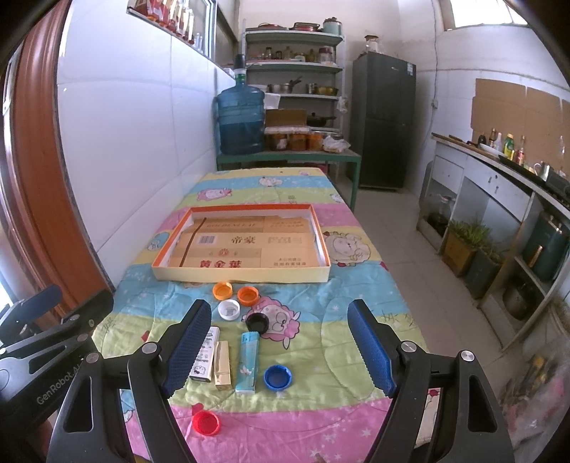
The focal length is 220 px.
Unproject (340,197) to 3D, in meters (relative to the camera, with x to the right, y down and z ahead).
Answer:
(0.180, -0.140, 0.644)

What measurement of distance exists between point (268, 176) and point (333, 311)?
62.5cm

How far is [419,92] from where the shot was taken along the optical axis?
157.5 centimetres

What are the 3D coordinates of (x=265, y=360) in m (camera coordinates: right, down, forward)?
(-0.019, 0.141, 0.238)

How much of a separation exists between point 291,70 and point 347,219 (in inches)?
86.44

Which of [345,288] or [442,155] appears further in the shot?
[442,155]

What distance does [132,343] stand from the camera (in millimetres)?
235

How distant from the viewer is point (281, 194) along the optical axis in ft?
2.127

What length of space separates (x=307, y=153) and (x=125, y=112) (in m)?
0.959

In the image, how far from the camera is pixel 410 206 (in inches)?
73.36

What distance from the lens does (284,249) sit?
41.6cm

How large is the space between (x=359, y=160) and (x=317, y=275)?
1026 mm

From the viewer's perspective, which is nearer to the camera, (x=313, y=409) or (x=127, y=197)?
(x=313, y=409)

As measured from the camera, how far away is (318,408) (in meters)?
0.186

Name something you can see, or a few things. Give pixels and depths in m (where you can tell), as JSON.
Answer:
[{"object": "shallow cardboard box tray", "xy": [242, 276], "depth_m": 0.339}, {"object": "cartoon quilt", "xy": [320, 356], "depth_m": 0.242}, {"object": "fridge", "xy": [385, 118], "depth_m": 1.719}, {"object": "counter", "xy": [499, 185]}]

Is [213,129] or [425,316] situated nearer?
[425,316]

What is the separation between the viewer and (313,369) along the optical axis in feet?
0.748

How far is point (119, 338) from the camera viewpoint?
0.779 ft
